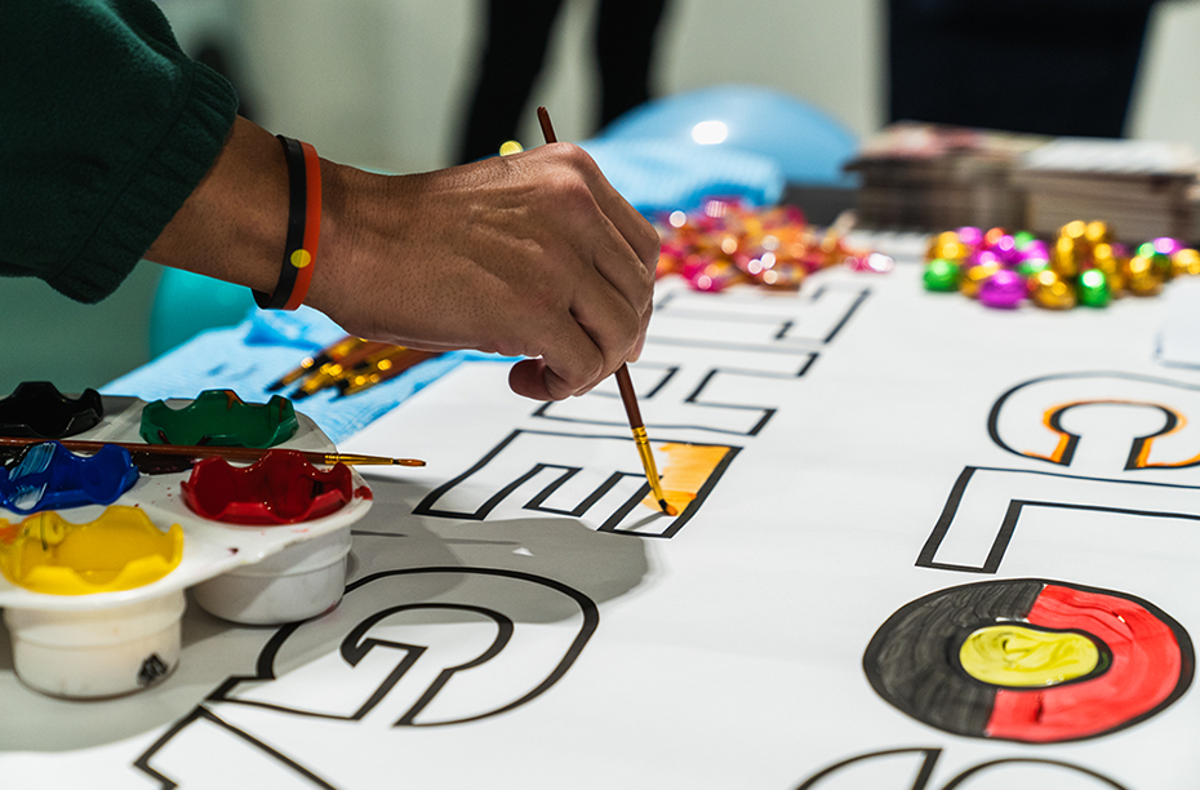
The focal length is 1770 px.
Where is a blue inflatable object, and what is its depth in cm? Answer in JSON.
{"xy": [746, 129], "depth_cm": 131.3}
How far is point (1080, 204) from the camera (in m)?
1.100
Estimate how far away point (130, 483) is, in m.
0.598
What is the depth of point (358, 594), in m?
0.618
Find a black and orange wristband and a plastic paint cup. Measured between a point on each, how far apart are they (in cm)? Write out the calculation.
Black and orange wristband: pixel (298, 227), depth ≈ 60.5 cm
Plastic paint cup: pixel (281, 584), depth ≈ 58.5 cm
Difference across the image ≈ 11.9 cm
Depth difference = 60.5 - 58.5 = 2.0 cm
Distance = √(difference across the image² + depth difference²) = √(11.9² + 2.0²) = 12.1 cm
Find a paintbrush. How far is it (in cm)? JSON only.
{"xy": [623, 382], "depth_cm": 69.4}
